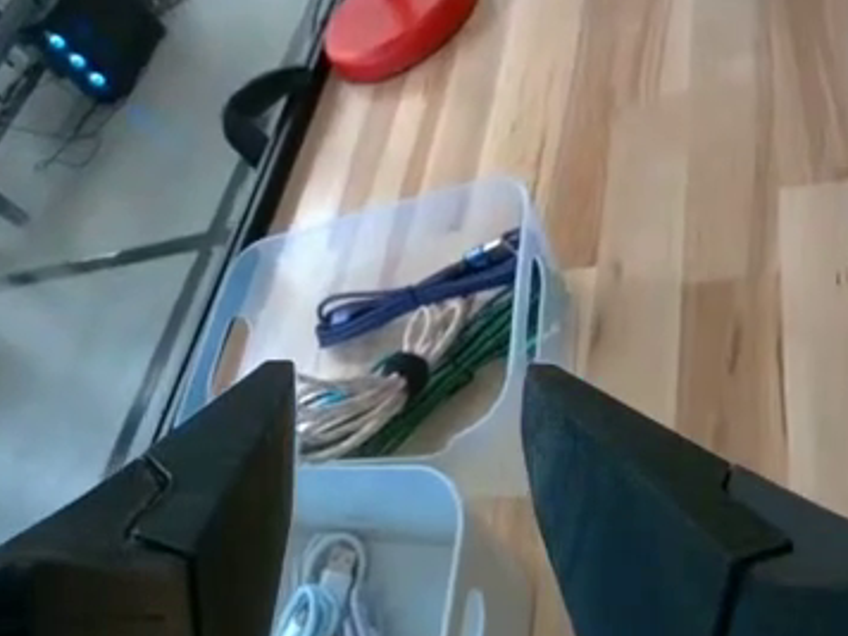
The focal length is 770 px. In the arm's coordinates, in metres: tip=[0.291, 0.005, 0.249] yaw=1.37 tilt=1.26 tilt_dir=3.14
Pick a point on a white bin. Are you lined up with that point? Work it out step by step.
White bin: at (370, 251)
Going straight down, the gripper lands: below the image
Offset right in the image: about -0.125 m
Offset up in the image: about 0.347 m
Image right, in the arm's axes = (cos(yaw), sin(yaw)) = (cos(1.37), sin(1.37)) = (0.199, 0.980)
Image up, in the arm's axes = (-sin(yaw), cos(yaw)) = (-0.980, 0.199)
Move = offset right * image right + offset up * image up = -0.125 * (0.199, 0.980) + 0.347 * (-0.980, 0.199) = (-0.365, -0.053) m
Target = tip + move = (0.291, 0.005) + (-0.365, -0.053) = (-0.074, -0.048) m
Length of the move = sqrt((-0.365)^2 + (-0.053)^2) = 0.369 m
Lined up (within 0.02 m)? 0.369 >= 0.02, so no
